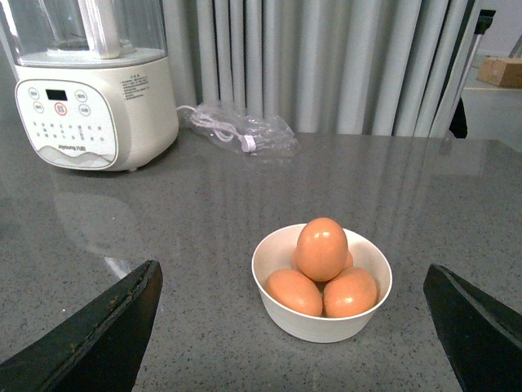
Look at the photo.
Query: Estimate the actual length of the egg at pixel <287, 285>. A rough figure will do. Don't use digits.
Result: fifty millimetres
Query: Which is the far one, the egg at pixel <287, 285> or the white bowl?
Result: the white bowl
